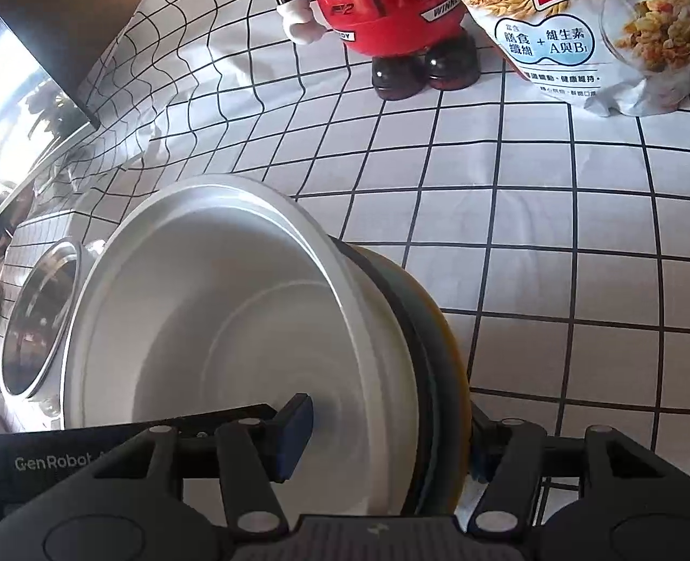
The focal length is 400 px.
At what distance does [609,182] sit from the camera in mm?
188

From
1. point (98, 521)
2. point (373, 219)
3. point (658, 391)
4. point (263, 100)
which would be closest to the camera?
point (98, 521)

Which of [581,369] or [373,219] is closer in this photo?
[581,369]

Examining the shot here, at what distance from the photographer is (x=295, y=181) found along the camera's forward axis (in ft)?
1.00

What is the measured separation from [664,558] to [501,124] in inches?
10.15

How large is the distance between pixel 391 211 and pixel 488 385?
123mm

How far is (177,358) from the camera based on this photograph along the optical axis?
0.16m

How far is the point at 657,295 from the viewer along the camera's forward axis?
153 millimetres

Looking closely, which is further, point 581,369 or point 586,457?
point 581,369

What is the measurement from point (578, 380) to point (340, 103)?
0.28 m

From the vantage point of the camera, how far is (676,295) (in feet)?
0.49

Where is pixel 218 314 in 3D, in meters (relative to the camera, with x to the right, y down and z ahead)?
(-0.051, 0.013, 0.156)

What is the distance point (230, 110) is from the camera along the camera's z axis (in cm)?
38.7

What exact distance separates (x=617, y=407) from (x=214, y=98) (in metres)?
0.43

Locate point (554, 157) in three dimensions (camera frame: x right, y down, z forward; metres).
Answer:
(0.124, -0.076, 0.212)

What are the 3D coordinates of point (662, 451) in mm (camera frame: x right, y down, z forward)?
(139, 73, 125)

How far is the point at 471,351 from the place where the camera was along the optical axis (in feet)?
0.62

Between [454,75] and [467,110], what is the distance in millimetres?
33

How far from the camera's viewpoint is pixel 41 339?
1.139 feet

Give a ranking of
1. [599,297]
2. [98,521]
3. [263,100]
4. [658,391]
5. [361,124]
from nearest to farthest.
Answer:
[98,521] → [658,391] → [599,297] → [361,124] → [263,100]

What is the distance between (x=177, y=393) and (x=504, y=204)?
195 mm

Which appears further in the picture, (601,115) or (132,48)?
(132,48)

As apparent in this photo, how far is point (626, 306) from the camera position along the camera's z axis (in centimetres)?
16.0
